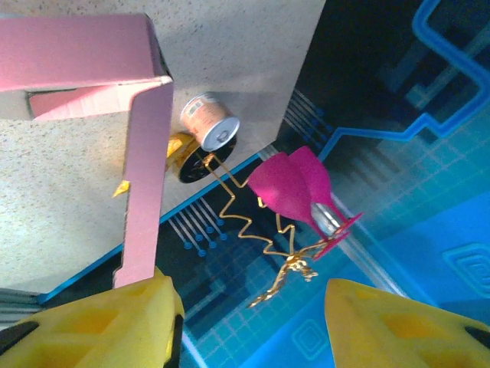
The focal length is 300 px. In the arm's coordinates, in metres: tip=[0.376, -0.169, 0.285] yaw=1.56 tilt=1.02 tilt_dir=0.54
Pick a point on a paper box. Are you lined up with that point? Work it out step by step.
Paper box: at (69, 67)
Going straight down, the gripper lands at: (80, 80)
Gap right in the picture ≈ 0.000 m
Gap up in the picture ≈ 0.003 m
Picture right, in the arm's axes = (cos(yaw), sin(yaw)) = (cos(1.56), sin(1.56)) = (0.011, 1.000)
Picture up, in the arm's axes = (-sin(yaw), cos(yaw)) = (-1.000, 0.011)
Move = gap right * picture right + gap up * picture up = 0.000 * (0.011, 1.000) + 0.003 * (-1.000, 0.011) = (-0.003, 0.000) m
New position = tip + move = (0.376, -0.169) + (-0.003, 0.000) = (0.373, -0.169) m
Length of the move = sqrt((-0.003)^2 + 0.000^2) = 0.003 m
Lined up (within 0.02 m)? 0.003 < 0.02, so yes
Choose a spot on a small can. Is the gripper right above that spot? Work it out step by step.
Small can: at (211, 123)
Going straight down, the gripper lands at: (80, 80)
Gap right in the picture ≈ 0.101 m
Gap up in the picture ≈ -0.311 m
Picture right, in the arm's axes = (cos(yaw), sin(yaw)) = (cos(1.56), sin(1.56)) = (0.011, 1.000)
Picture up, in the arm's axes = (-sin(yaw), cos(yaw)) = (-1.000, 0.011)
Move = gap right * picture right + gap up * picture up = 0.101 * (0.011, 1.000) + (-0.311) * (-1.000, 0.011) = (0.312, 0.098) m
New position = tip + move = (0.376, -0.169) + (0.312, 0.098) = (0.688, -0.071) m
Length of the move = sqrt(0.312^2 + 0.098^2) = 0.327 m
Lined up (within 0.02 m)? 0.327 >= 0.02, so no
